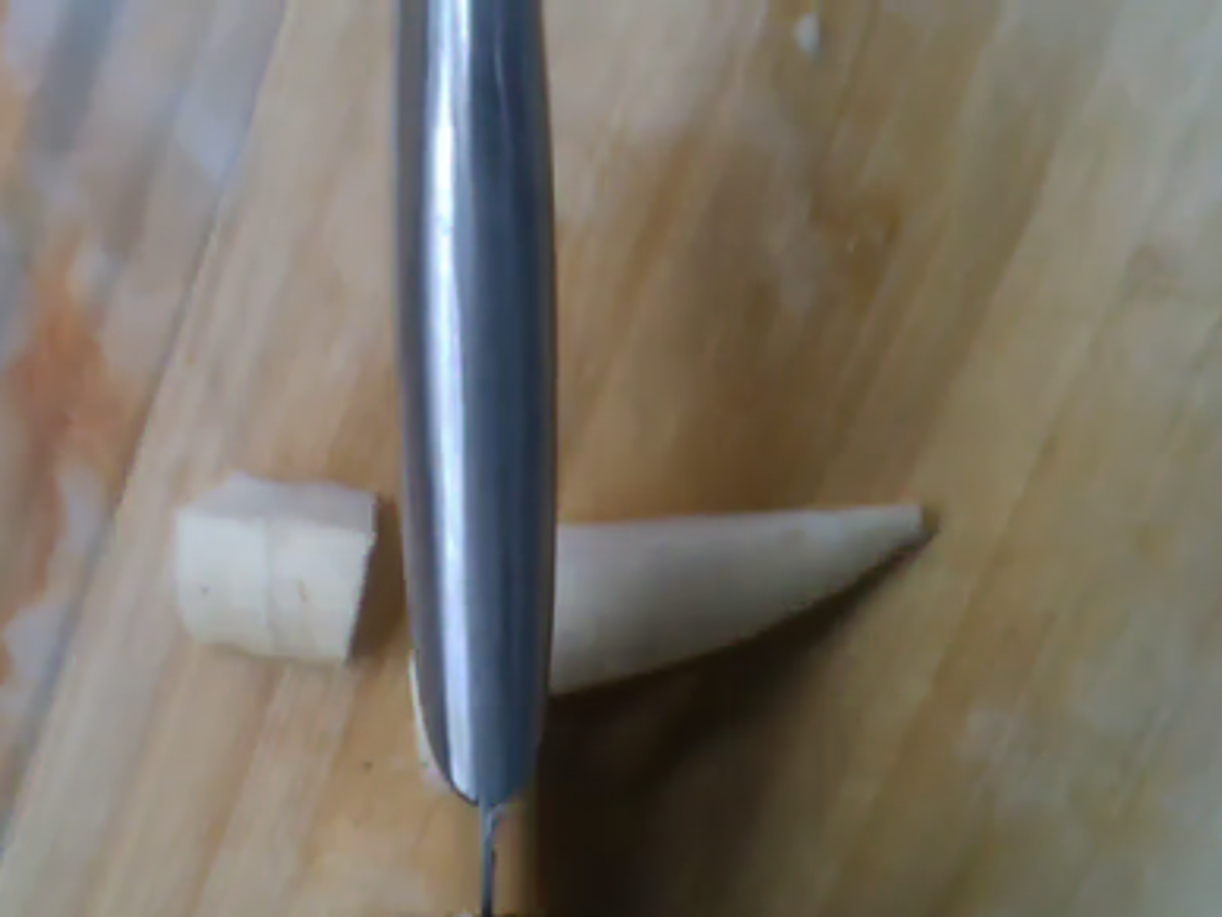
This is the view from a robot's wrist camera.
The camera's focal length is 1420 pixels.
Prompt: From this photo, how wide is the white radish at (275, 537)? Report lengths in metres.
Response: 0.042 metres

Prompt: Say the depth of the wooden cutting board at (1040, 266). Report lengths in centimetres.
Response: 30.5 centimetres

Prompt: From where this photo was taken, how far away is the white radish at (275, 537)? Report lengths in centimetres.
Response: 30.3 centimetres

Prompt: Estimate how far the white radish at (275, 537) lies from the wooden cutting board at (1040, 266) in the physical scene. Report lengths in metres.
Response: 0.173 metres

